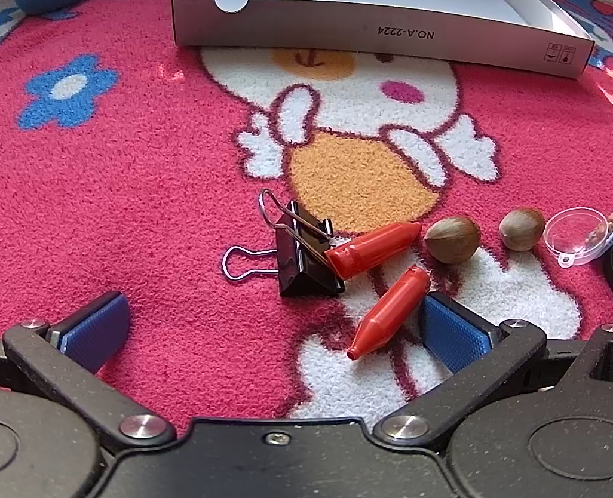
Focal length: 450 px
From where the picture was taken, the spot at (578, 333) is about fifteen centimetres away.
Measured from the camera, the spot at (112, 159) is nineteen centimetres away.
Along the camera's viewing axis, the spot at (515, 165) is twenty-one centimetres out.
